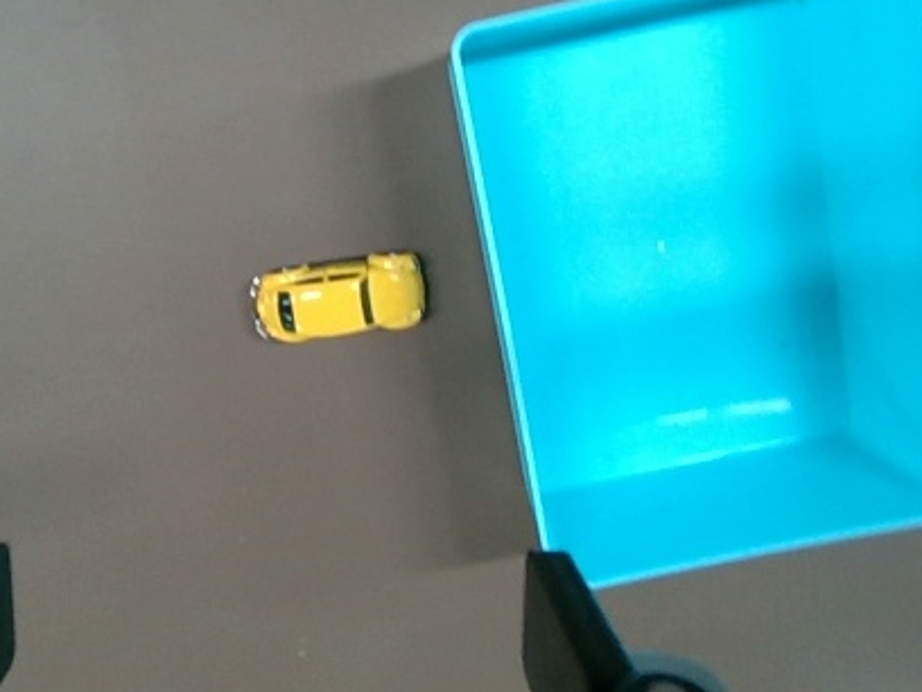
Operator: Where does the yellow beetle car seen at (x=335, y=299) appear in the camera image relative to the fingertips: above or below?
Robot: In the camera image, the yellow beetle car seen at (x=335, y=299) is above the fingertips.
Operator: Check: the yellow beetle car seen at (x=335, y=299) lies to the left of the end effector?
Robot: no
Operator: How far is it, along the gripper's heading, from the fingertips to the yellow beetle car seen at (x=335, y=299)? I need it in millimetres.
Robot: 367 millimetres or so.
